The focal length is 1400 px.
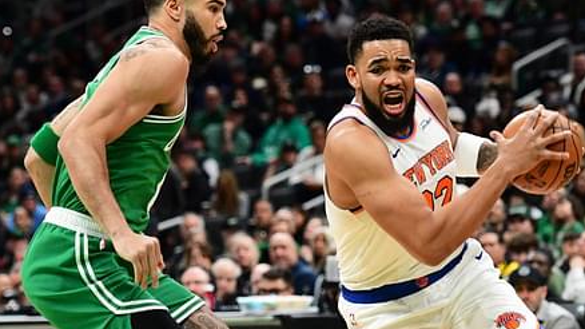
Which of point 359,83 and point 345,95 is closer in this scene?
point 359,83

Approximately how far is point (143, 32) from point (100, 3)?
19385 millimetres

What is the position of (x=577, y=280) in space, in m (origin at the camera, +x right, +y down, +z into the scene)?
(2.16, 0.87, 10.51)

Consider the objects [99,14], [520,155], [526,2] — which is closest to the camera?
[520,155]

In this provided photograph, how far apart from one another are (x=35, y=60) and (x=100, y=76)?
17.8m

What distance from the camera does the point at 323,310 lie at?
10.2 metres

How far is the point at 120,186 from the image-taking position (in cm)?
521

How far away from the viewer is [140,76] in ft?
16.8

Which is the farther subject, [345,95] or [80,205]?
[345,95]

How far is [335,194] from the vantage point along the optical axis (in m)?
5.55

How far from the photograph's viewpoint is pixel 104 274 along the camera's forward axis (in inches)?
203

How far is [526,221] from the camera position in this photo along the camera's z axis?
38.4 feet

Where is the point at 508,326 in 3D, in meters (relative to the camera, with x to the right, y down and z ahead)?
(0.85, 0.64, 5.47)

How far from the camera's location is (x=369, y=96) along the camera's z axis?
555cm

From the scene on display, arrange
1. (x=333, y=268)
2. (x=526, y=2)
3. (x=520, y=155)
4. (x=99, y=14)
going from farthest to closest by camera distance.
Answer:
(x=99, y=14), (x=526, y=2), (x=333, y=268), (x=520, y=155)

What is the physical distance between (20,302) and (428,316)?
7636 millimetres

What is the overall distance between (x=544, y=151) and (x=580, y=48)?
1186cm

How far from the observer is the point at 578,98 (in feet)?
48.6

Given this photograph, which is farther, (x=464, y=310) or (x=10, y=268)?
(x=10, y=268)

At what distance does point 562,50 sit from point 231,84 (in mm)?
4778

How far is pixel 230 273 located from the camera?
11677mm

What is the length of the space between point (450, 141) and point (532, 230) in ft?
19.6

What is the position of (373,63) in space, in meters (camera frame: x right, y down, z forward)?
(0.32, -0.40, 5.51)
